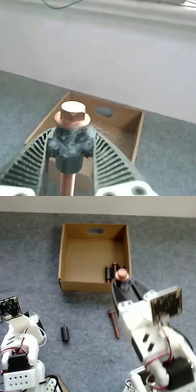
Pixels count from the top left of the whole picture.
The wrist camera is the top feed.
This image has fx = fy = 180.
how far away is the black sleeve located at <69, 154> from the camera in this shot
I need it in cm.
Roughly 11.0 cm from the viewpoint.
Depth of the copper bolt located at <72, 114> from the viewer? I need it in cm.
Estimated at 10.7 cm.
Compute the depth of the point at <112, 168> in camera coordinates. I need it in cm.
I'd estimate 8.9 cm.
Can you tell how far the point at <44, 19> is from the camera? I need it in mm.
Approximately 508 mm.
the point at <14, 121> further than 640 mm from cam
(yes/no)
No.
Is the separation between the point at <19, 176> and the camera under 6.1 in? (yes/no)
Yes.
